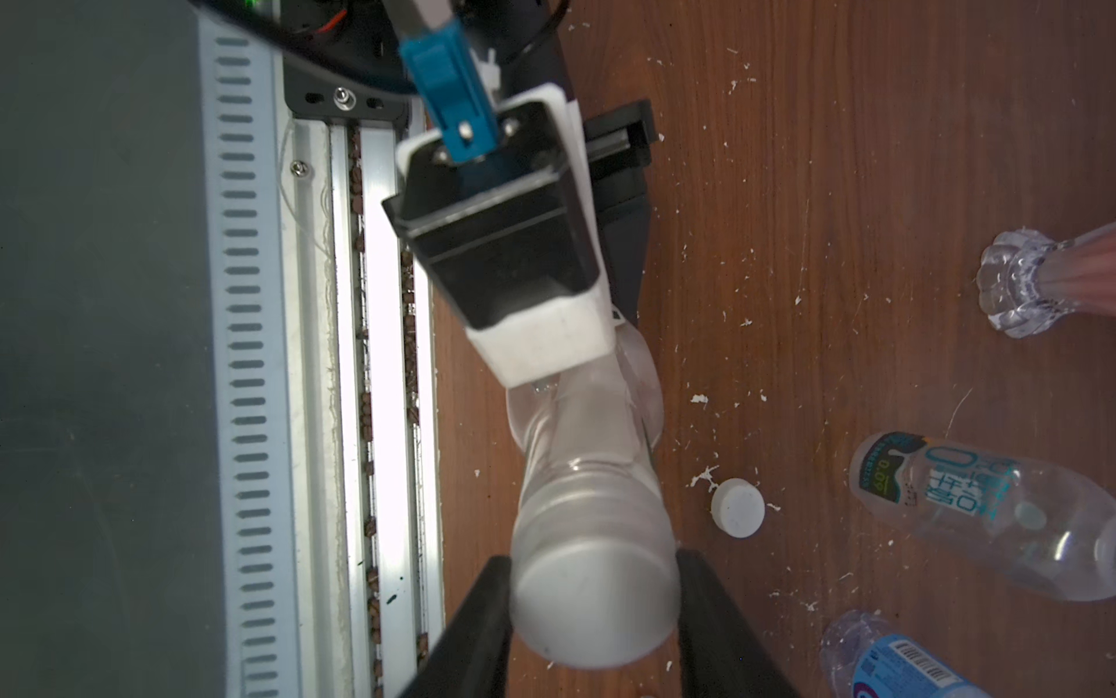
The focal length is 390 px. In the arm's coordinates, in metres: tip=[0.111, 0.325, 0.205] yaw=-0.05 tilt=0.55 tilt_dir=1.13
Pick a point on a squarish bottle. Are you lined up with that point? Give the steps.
Squarish bottle: pixel (1017, 512)
Spot straight below the gripper: (579, 575)
Gap right in the picture ≈ 0.281 m
Gap up in the picture ≈ -0.031 m (measured in the arm's xy plane; from this camera angle, the point appears above the landing spot)
Picture right, in the arm's axes = (cos(yaw), sin(yaw)) = (cos(-0.05), sin(-0.05)) = (0.999, -0.050)
Picture up, in the arm's axes = (-sin(yaw), cos(yaw)) = (0.050, 0.999)
Move = gap right × picture right + gap up × picture up = 0.281 × (0.999, -0.050) + (-0.031) × (0.050, 0.999) = (0.279, -0.045) m
Goal = tip + move = (0.111, 0.325) + (0.279, -0.045) = (0.390, 0.280) m
Distance to move = √(0.279² + (-0.045)²) = 0.283 m
Lined up (within 0.02 m)? 0.283 ≥ 0.02, so no
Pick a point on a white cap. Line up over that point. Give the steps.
White cap: pixel (738, 500)
Spot straight below the gripper: (579, 575)
Gap right in the picture ≈ 0.173 m
Gap up in the picture ≈ -0.049 m (measured in the arm's xy plane; from this camera angle, the point appears above the landing spot)
Picture right, in the arm's axes = (cos(yaw), sin(yaw)) = (cos(-0.05), sin(-0.05)) = (0.999, -0.050)
Picture up, in the arm's axes = (-sin(yaw), cos(yaw)) = (0.050, 0.999)
Move = gap right × picture right + gap up × picture up = 0.173 × (0.999, -0.050) + (-0.049) × (0.050, 0.999) = (0.170, -0.058) m
Goal = tip + move = (0.111, 0.325) + (0.170, -0.058) = (0.281, 0.267) m
Distance to move = √(0.170² + (-0.058)²) = 0.180 m
Already lined up (within 0.02 m)? 0.180 ≥ 0.02, so no
